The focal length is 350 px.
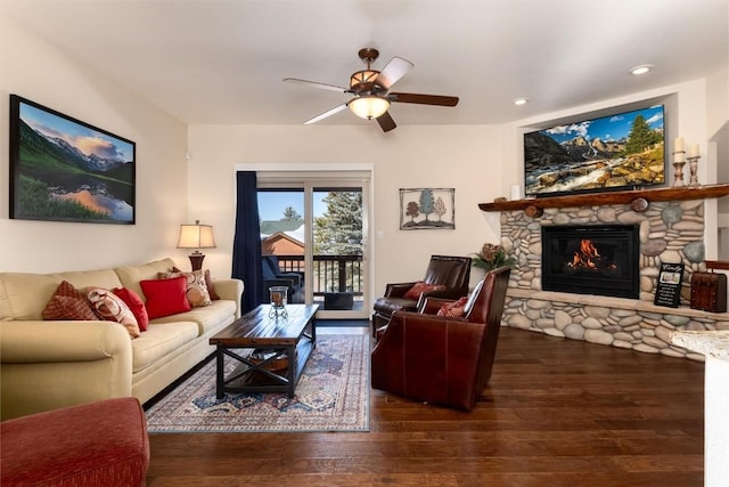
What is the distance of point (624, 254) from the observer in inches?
154

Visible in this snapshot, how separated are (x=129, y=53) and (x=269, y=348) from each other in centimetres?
272

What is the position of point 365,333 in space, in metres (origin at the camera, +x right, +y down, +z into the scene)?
(0.01, 1.11, 4.30)

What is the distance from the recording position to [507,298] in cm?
457

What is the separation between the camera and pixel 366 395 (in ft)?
8.55

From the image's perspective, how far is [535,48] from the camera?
2871mm

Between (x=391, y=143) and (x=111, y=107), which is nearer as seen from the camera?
(x=111, y=107)

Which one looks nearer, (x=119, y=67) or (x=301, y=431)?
(x=301, y=431)

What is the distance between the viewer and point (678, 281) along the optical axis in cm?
344

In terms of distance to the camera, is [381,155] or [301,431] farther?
[381,155]

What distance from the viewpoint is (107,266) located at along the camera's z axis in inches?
132

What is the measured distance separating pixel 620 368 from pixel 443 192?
281cm

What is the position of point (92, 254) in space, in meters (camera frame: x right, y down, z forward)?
(-2.48, 0.10, 3.18)

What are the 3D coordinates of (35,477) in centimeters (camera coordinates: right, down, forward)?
(-103, 73, 109)

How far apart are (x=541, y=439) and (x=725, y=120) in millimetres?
3629

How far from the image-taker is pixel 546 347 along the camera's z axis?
371 centimetres

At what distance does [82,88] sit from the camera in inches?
121

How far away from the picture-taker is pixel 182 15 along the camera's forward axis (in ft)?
7.94

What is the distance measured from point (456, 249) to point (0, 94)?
469 cm

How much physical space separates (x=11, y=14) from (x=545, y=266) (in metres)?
5.50

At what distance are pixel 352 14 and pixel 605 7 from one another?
171 cm

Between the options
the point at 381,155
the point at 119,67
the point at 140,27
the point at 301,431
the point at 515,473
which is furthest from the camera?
the point at 381,155

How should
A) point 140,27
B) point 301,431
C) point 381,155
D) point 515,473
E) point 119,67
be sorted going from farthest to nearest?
point 381,155 > point 119,67 > point 140,27 > point 301,431 > point 515,473
